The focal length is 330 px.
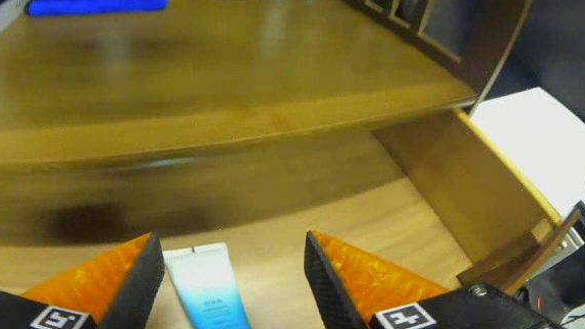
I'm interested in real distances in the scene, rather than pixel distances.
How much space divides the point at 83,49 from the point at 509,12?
0.345 m

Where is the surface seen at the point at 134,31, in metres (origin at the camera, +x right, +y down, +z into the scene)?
(-0.126, -0.120, 0.225)

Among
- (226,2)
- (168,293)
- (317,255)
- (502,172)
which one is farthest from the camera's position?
(226,2)

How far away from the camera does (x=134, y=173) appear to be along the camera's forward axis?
0.266m

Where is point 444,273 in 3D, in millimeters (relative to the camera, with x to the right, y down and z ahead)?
(143, 122, 273)

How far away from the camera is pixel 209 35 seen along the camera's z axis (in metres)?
0.245

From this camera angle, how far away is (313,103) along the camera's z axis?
0.676 feet

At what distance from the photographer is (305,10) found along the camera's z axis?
33.9cm

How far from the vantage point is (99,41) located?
204mm

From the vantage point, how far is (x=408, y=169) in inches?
13.70

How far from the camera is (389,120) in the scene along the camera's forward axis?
22.0 cm

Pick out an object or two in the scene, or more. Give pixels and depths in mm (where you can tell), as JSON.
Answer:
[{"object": "tube", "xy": [212, 308]}, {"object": "table", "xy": [142, 75], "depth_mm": 187}]

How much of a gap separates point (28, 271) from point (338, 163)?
29.9cm

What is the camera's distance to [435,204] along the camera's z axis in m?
0.320

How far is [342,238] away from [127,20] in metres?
0.285

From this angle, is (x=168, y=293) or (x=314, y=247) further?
(x=168, y=293)

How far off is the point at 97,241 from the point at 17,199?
86mm

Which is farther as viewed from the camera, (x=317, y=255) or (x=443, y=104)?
(x=443, y=104)
